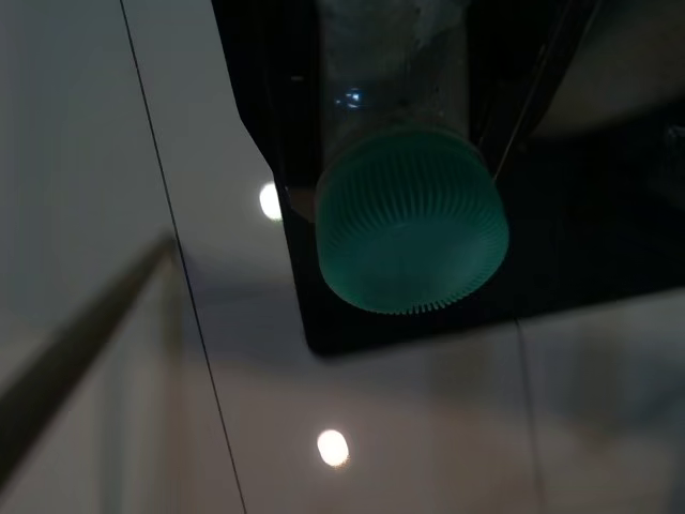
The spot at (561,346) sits 80.5 centimeters from the camera.
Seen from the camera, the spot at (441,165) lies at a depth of 6.5 centimeters.
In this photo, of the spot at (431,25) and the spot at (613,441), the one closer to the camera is the spot at (431,25).
